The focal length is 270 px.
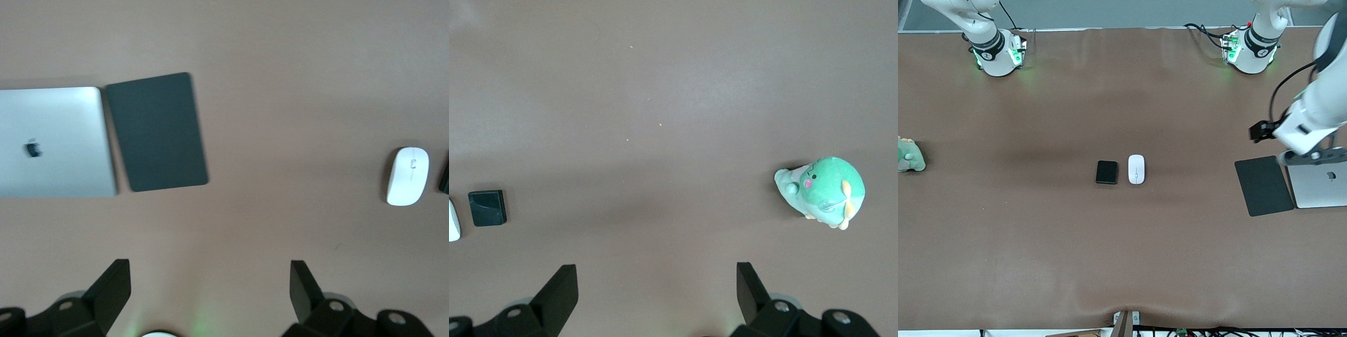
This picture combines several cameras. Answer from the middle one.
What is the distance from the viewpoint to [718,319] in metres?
0.696

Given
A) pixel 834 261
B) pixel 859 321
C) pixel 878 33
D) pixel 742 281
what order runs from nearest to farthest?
pixel 859 321 → pixel 742 281 → pixel 878 33 → pixel 834 261

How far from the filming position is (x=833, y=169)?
46.3 centimetres

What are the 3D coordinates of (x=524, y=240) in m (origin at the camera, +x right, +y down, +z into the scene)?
(-0.372, 0.173, 0.664)

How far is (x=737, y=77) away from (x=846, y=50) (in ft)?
0.779

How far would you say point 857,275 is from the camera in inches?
26.32

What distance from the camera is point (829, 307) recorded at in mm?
686

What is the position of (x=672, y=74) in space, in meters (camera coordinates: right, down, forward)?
(-0.006, -0.206, 0.589)

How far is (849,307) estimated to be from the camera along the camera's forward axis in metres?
0.685

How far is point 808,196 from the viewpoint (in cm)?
48.8

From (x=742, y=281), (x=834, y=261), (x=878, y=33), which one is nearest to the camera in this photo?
(x=742, y=281)

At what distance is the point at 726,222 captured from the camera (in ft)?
2.124

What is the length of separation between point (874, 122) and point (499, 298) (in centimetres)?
100.4

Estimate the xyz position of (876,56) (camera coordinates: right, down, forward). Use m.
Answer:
(0.431, -0.242, 0.576)

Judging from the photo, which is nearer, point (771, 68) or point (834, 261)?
point (771, 68)

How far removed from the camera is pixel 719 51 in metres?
0.579

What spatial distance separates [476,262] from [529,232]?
0.550 ft

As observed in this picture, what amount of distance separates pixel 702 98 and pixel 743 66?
0.367 feet

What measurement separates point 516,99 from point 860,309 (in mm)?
976

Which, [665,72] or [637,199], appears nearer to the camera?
[665,72]

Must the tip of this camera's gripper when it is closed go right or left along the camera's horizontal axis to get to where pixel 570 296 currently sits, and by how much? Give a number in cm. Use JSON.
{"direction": "left", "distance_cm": 4.6}

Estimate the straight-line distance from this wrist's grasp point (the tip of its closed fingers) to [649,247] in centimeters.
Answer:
51.7

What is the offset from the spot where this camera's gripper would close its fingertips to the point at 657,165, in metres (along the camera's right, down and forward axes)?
(-0.031, -0.070, 0.461)

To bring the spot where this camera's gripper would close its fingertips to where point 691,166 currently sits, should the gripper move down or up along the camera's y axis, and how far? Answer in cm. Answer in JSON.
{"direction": "up", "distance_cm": 6.8}

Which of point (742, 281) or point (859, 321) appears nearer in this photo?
point (859, 321)

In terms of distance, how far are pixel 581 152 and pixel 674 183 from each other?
22.3 cm

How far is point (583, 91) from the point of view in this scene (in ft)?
1.962
